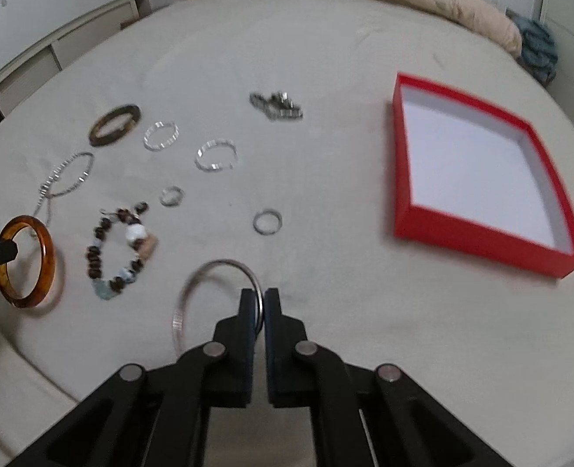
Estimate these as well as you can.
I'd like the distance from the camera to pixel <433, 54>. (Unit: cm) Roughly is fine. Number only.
42
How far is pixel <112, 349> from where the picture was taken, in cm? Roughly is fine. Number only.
14
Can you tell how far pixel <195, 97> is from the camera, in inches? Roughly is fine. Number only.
11
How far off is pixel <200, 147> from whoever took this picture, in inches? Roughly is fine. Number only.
9
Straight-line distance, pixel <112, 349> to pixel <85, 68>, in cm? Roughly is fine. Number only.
71
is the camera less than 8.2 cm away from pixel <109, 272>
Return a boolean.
false
